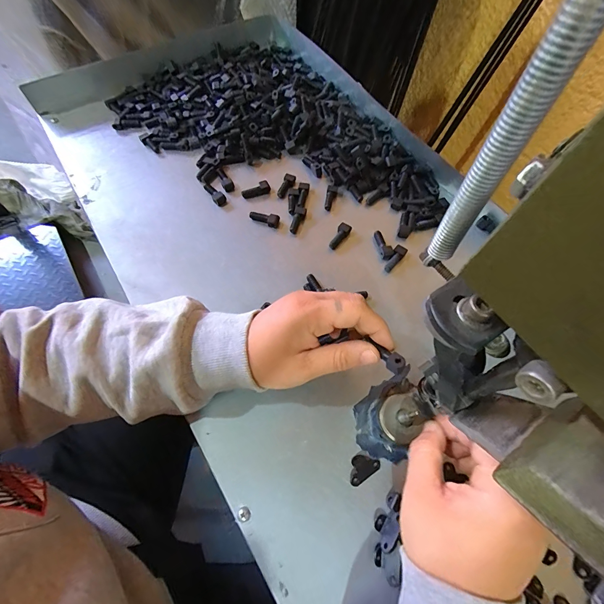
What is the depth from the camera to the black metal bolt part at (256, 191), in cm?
41.2
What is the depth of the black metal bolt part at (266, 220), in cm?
39.1
